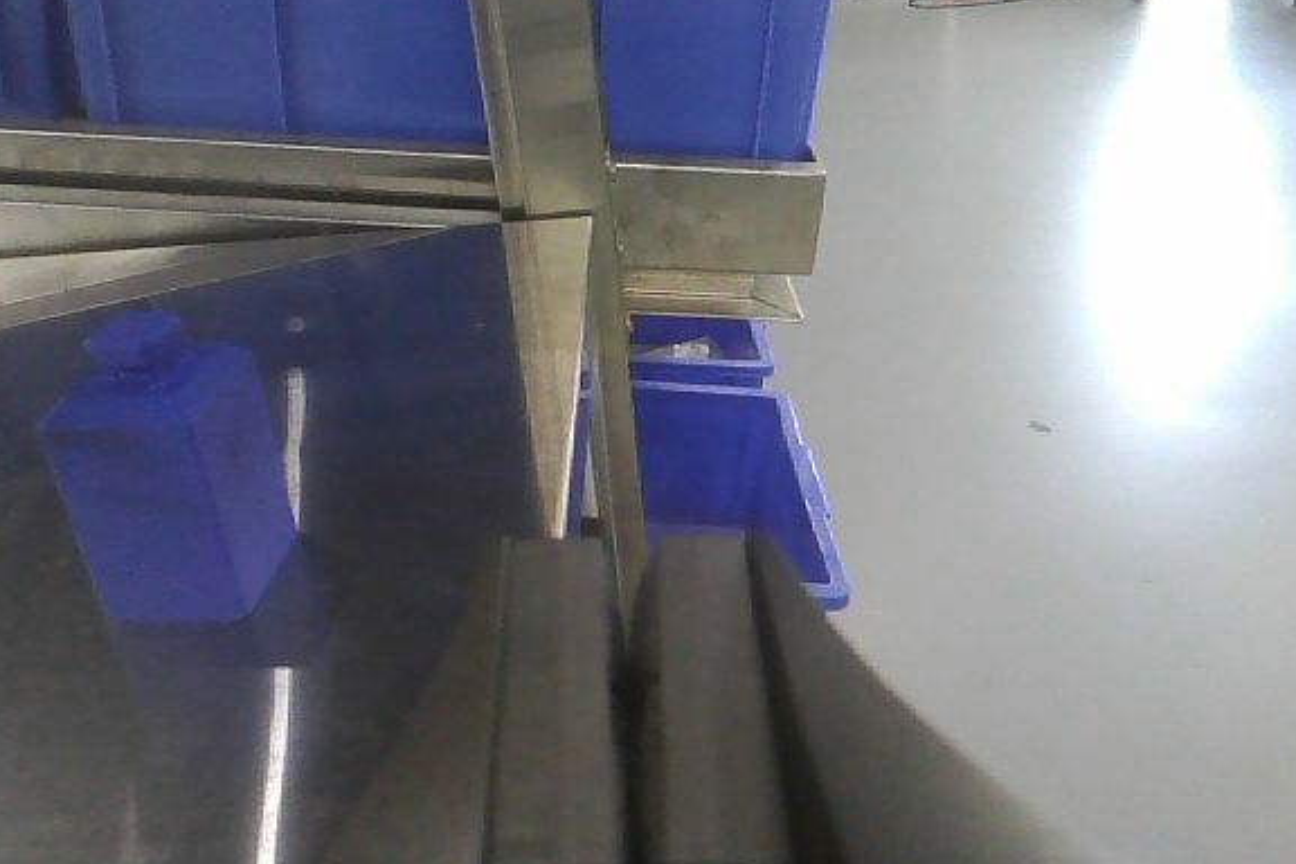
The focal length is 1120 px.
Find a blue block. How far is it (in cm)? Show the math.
Location: (163, 448)
Opposite edges: (124, 313), (209, 621)
Span in pixels = √((209 − 124)² + (621 − 313)²) = 320 px
True span ≈ 9.0 cm
Distance = focal length × true span ÷ span in pixels = 1120 × 9.0 ÷ 320 = 31.5 cm
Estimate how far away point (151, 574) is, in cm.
33.0
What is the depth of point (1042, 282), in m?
2.325
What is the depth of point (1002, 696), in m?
1.321
